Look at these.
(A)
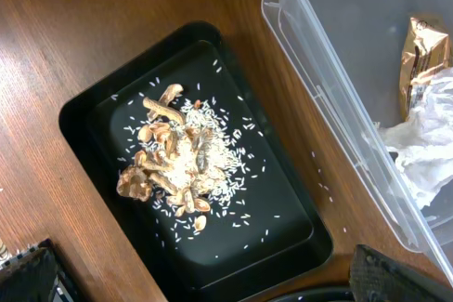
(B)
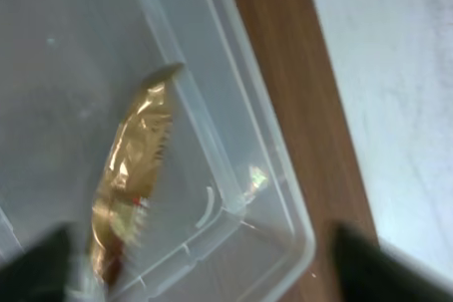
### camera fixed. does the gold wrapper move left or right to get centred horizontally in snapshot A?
Left.

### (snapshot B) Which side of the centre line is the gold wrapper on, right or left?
Left.

